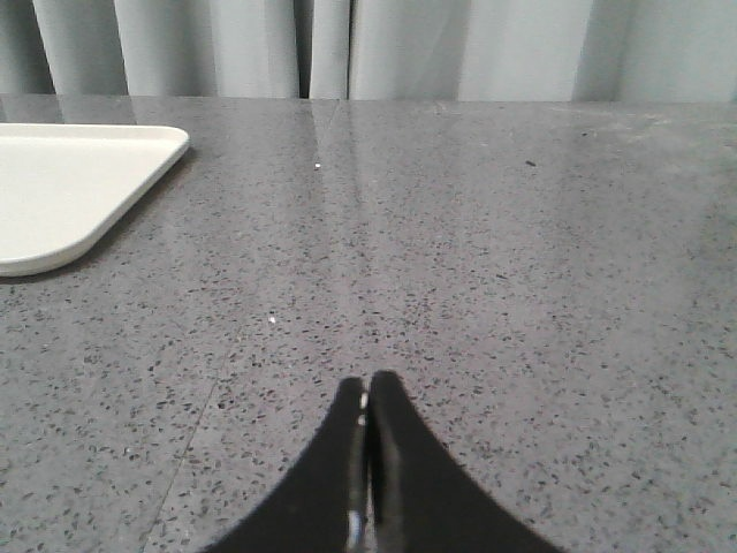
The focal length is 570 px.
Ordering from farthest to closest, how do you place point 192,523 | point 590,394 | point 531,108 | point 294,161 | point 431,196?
point 531,108 > point 294,161 > point 431,196 > point 590,394 > point 192,523

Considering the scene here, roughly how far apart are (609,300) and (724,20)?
456mm

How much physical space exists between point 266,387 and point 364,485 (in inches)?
5.56

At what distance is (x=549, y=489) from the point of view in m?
0.179

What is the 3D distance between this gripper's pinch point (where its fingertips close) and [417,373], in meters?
0.111

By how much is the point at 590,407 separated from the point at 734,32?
0.533 m

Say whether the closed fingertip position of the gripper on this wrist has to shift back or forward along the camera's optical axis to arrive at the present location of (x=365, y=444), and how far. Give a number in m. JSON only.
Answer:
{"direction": "back", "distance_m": 0.028}

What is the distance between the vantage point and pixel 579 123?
1.720 feet

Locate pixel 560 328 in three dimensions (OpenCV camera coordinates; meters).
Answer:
(0.086, 0.029, 0.251)

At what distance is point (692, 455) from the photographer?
0.191m

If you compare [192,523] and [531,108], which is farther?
[531,108]

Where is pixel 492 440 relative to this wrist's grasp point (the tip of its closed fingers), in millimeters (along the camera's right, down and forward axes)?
(41, 29, 79)

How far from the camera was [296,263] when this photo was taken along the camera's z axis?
0.301m

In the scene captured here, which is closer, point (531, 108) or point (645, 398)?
point (645, 398)

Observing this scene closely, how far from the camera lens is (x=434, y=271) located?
294 mm

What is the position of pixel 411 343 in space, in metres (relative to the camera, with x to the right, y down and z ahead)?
(0.020, 0.034, 0.241)

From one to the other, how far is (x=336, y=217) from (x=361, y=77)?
0.302 metres

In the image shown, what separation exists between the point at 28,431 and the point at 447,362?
0.155 meters

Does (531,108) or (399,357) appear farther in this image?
(531,108)

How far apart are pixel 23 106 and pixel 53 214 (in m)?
0.300

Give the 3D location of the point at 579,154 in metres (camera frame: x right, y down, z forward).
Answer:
(0.169, -0.085, 0.449)

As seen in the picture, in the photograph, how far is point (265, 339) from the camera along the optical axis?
0.803 ft

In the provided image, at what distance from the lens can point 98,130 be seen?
46.8 centimetres

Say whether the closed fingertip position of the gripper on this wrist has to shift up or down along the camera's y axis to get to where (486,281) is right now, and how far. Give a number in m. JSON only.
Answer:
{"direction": "up", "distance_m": 0.023}

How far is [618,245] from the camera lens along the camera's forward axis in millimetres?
317

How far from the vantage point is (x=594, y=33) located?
0.571 meters

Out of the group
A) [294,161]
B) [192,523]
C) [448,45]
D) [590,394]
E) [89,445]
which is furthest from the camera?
[448,45]
